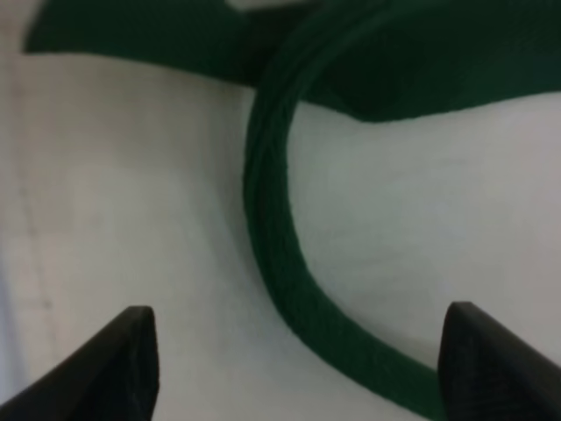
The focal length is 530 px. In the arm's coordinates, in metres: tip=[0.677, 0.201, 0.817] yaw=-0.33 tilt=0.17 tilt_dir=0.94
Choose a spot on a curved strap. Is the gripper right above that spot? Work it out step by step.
Curved strap: pixel (281, 253)
Spot straight below the gripper: (284, 253)
Gap right in the picture ≈ -0.001 m
Gap up in the picture ≈ 0.000 m
Picture right, in the arm's axes = (cos(yaw), sin(yaw)) = (cos(-0.33), sin(-0.33)) = (0.946, -0.324)
Picture up, in the arm's axes = (-sin(yaw), cos(yaw)) = (0.324, 0.946)
Move = gap right × picture right + gap up × picture up = -0.001 × (0.946, -0.324) + 0.000 × (0.324, 0.946) = (-0.001, 0.000) m
Goal = tip + move = (0.677, 0.201) + (-0.001, 0.000) = (0.676, 0.201) m
Length of the move = √((-0.001)² + 0.000²) = 0.001 m
Lined up (within 0.02 m)? 0.001 < 0.02, so yes
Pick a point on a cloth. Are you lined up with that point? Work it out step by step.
Cloth: pixel (267, 197)
Spot straight below the gripper: (284, 253)
Gap right in the picture ≈ -0.006 m
Gap up in the picture ≈ 0.020 m
Picture right, in the arm's axes = (cos(yaw), sin(yaw)) = (cos(-0.33), sin(-0.33)) = (0.946, -0.324)
Picture up, in the arm's axes = (-sin(yaw), cos(yaw)) = (0.324, 0.946)
Move = gap right × picture right + gap up × picture up = -0.006 × (0.946, -0.324) + 0.020 × (0.324, 0.946) = (0.001, 0.021) m
Goal = tip + move = (0.677, 0.201) + (0.001, 0.021) = (0.678, 0.222) m
Length of the move = √(0.001² + 0.021²) = 0.021 m
Lined up (within 0.02 m)? 0.021 ≥ 0.02, so no
